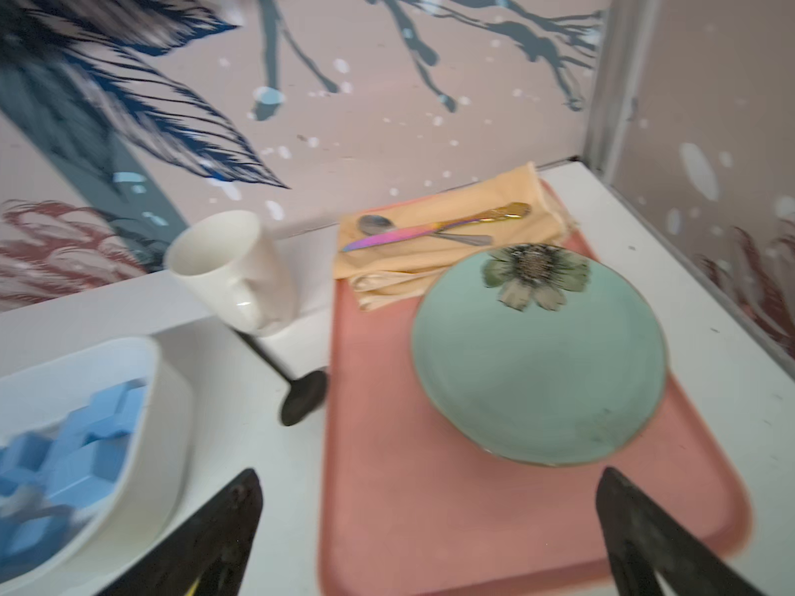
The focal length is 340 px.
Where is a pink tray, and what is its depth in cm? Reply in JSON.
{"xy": [443, 520], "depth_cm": 22.5}
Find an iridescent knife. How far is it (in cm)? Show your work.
Location: (516, 209)
Edges: (351, 242), (530, 207)
Span in pixels = sqrt((530 - 351)^2 + (242 - 207)^2) = 182 px
Physical span: about 21.6 cm
Distance = focal length * physical span / span in pixels = 340 * 21.6 / 182 = 40.4 cm
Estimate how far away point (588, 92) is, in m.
0.44
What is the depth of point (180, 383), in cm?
29.2
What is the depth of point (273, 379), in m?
0.32
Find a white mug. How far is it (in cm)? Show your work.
Location: (238, 294)
Edges: (209, 306), (272, 239)
Span in pixels = sqrt((272 - 209)^2 + (306 - 239)^2) = 92 px
Physical span: about 7.7 cm
Distance = focal length * physical span / span in pixels = 340 * 7.7 / 92 = 28.5 cm
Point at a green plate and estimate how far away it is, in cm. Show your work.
Location: (546, 381)
Edges: (437, 282), (643, 425)
Span in pixels = sqrt((643 - 437)^2 + (425 - 282)^2) = 251 px
Physical span: about 19.3 cm
Distance = focal length * physical span / span in pixels = 340 * 19.3 / 251 = 26.1 cm
